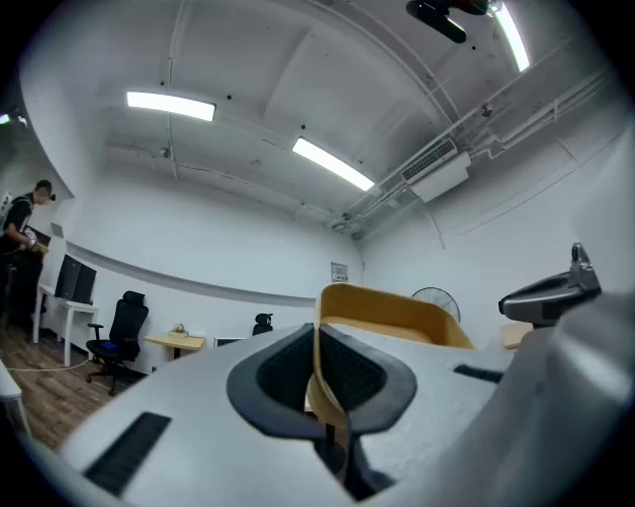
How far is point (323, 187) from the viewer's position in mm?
2758

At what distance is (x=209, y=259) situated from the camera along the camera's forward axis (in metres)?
1.964

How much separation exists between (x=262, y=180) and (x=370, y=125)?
1895mm

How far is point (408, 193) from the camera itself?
9.312ft

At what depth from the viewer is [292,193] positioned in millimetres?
2636

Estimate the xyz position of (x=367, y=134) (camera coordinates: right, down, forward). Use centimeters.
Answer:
(73.6, -174.0, 185.4)

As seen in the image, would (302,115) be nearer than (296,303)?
Yes

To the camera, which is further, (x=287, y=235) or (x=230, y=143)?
(x=287, y=235)

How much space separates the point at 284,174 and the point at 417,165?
2139 mm

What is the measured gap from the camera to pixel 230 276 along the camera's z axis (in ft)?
6.781

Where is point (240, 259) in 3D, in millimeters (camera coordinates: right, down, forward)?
(-1197, 89, 2224)

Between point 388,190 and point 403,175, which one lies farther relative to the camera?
point 388,190

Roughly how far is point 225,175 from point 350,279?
3.104 m

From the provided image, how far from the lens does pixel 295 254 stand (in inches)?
110.42

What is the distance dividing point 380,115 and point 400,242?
2303mm

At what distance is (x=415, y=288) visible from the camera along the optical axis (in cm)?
245.4

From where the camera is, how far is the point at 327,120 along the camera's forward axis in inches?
66.37
